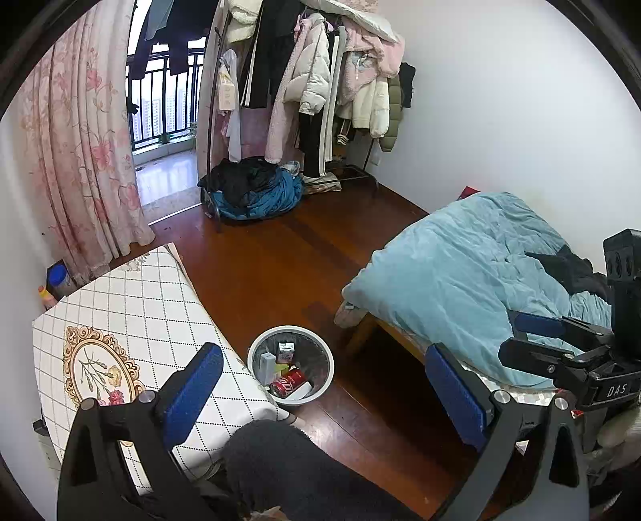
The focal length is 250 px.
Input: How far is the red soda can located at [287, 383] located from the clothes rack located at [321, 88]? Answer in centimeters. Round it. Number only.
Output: 130
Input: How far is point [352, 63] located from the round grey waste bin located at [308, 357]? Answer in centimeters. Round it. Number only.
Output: 160
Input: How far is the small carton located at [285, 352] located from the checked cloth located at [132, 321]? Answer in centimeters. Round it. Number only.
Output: 47
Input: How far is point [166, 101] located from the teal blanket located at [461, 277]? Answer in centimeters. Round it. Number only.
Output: 295
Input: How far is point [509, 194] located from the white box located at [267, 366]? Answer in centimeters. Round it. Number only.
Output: 184
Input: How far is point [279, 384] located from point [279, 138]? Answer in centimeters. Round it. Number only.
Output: 121
